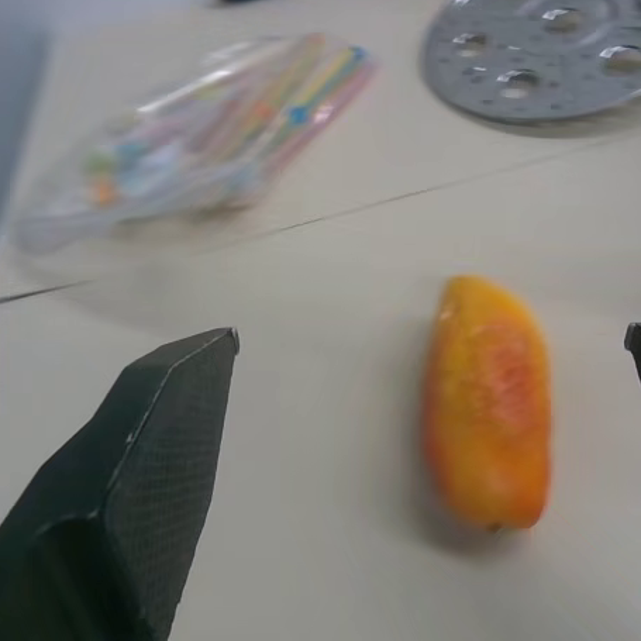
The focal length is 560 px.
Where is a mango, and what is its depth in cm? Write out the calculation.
Pixel: (488, 399)
Edge pixels: (421, 402), (550, 402)
Size in the image = 550 - 421 = 129 px
Real size ≈ 5.4 cm
Distance = focal length * real size / size in the image = 560 * 5.4 / 129 = 23.4 cm
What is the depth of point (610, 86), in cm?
37.4
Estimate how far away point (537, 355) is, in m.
0.241
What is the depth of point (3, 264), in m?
0.382
